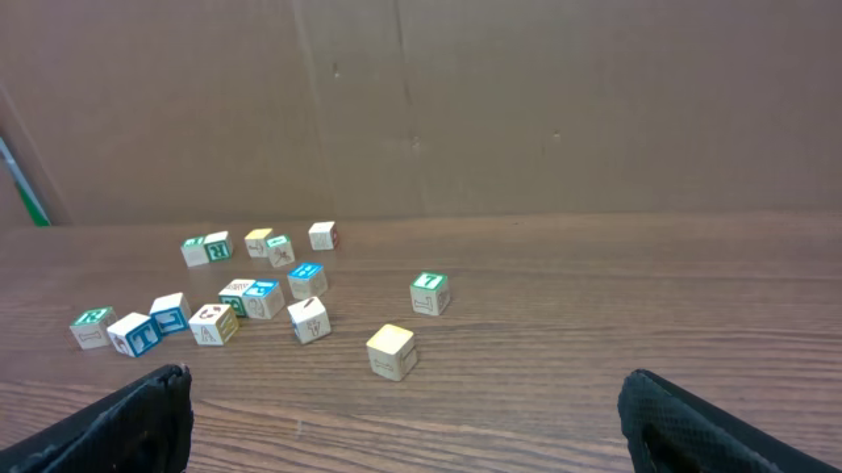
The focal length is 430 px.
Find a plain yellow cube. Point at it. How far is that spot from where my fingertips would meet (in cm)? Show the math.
Where the fingertips would meet: at (416, 391), depth ≈ 9.5 cm
Plain yellow cube: at (391, 351), depth ≈ 34.1 cm
Ahead = object depth − fingertip depth = 34.1 − 9.5 = 24.6 cm
Right of the fingertips ≈ -2.0 cm
Down from the fingertips ≈ 5.9 cm
Total distance = √(ahead² + right² + down²) = √(24.6² + (-2.0)² + 5.9²) = 25.4 cm
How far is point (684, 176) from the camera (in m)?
0.540
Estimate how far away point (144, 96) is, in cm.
69.7
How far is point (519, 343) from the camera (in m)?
0.374
